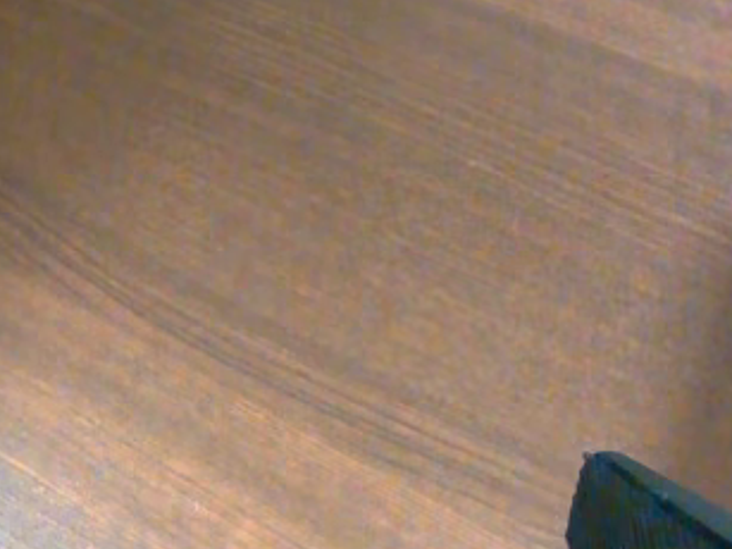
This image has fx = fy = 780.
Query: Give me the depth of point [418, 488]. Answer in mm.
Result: Approximately 434mm.
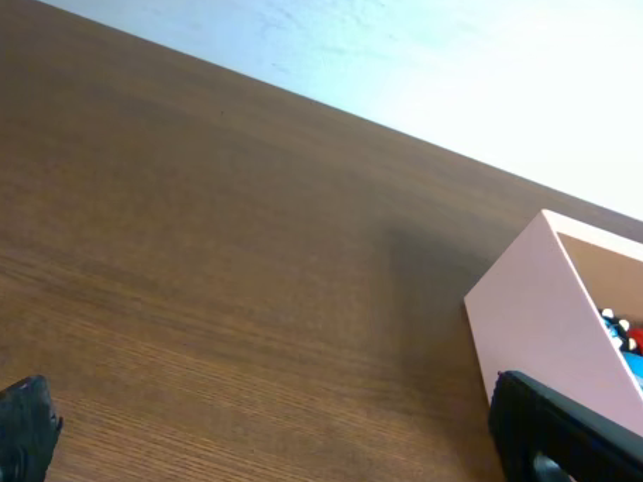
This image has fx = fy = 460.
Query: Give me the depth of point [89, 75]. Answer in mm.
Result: Approximately 461mm.
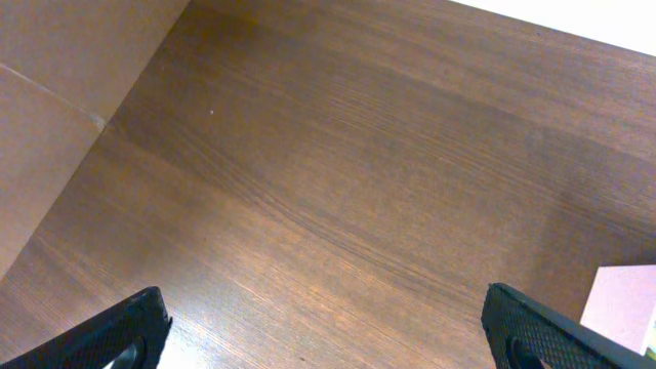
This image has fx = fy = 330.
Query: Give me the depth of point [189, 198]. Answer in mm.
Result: Approximately 506mm.
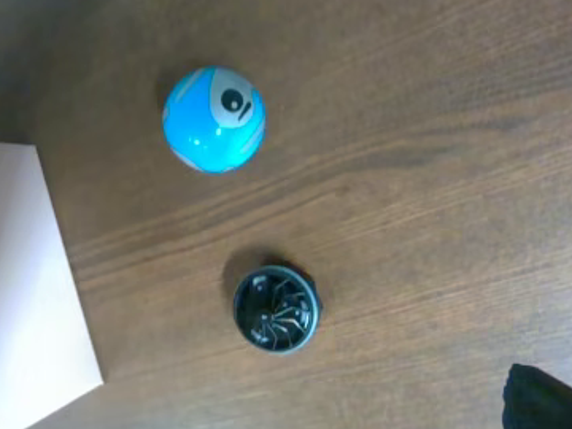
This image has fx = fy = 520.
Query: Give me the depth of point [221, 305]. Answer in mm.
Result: Approximately 342mm.
